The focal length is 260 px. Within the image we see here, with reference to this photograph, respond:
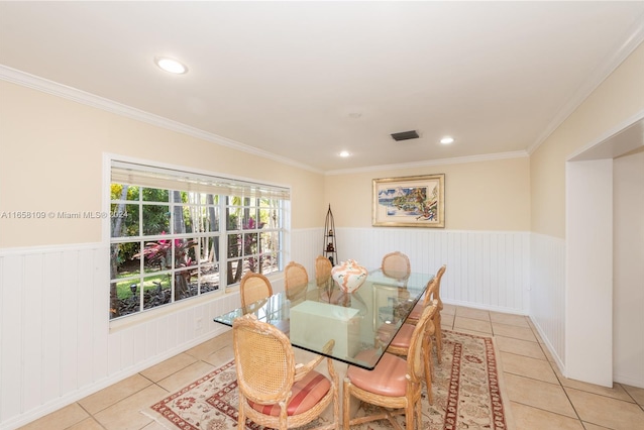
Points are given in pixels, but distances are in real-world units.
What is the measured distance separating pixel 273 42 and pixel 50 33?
1204 millimetres

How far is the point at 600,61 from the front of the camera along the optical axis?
168 cm

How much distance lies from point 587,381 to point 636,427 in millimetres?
528

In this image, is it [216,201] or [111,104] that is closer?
[111,104]

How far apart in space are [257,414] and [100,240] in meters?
1.95

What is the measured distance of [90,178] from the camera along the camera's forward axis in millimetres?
2182

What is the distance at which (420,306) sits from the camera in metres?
3.02

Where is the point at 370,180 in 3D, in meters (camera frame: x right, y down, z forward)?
(0.95, -0.68, 5.08)

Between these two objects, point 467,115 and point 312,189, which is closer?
point 467,115

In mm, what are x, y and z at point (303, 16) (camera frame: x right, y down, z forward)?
(-94, -989, 1301)

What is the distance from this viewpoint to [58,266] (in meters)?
2.01

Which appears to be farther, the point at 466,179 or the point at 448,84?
the point at 466,179

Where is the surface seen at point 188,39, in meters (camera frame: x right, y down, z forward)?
(-0.75, -0.98, 1.46)

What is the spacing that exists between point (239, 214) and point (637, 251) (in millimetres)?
4168

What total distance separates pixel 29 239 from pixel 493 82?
357cm

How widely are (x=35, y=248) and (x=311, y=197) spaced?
380 cm

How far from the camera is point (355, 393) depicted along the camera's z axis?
1638mm

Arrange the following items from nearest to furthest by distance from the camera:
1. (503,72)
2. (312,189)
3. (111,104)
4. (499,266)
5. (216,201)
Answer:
(503,72) → (111,104) → (216,201) → (499,266) → (312,189)

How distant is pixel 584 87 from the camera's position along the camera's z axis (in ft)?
6.49

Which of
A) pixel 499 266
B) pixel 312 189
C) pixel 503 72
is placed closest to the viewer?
pixel 503 72

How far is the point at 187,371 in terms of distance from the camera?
2.47m

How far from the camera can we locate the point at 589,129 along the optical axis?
2.02 meters

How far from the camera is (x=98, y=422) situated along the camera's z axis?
185cm
